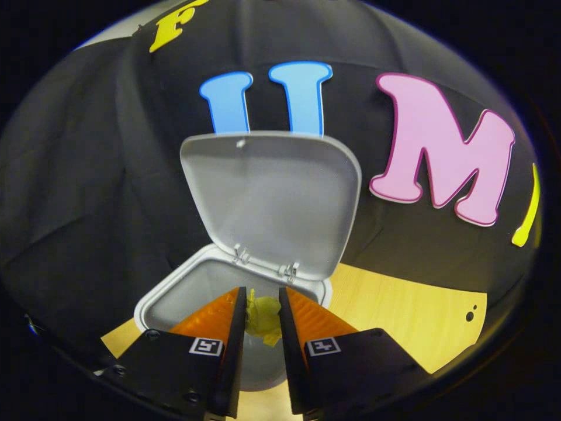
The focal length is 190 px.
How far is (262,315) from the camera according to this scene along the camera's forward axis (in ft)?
0.36

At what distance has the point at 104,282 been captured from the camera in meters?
0.47

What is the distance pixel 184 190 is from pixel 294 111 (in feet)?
1.58

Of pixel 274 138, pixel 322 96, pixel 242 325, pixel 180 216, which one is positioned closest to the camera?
pixel 242 325

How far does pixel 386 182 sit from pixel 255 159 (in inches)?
12.54

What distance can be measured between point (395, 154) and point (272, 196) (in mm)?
295

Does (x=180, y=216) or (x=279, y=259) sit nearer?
(x=279, y=259)

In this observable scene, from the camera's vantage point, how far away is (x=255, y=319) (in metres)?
0.11

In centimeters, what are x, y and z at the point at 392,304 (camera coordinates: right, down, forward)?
(34.4, 30.2, 41.2)

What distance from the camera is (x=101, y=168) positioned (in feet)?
1.53

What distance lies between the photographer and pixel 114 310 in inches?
19.28

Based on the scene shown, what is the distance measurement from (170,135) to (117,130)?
0.907 ft

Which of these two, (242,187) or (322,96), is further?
(322,96)

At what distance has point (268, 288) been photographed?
0.25 metres

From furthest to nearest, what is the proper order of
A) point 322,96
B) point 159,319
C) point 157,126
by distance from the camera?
point 157,126 > point 322,96 > point 159,319

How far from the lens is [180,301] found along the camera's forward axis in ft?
0.72

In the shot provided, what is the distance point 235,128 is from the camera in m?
0.43

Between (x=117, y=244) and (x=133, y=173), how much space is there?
36.1cm

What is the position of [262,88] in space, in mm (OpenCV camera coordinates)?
(-29, -311, 334)

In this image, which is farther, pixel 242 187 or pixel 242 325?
pixel 242 187

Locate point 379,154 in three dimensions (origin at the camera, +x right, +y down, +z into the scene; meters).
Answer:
(0.203, -0.126, 0.326)

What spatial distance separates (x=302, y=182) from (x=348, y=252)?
0.47 m

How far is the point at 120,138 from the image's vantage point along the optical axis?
47.0 centimetres
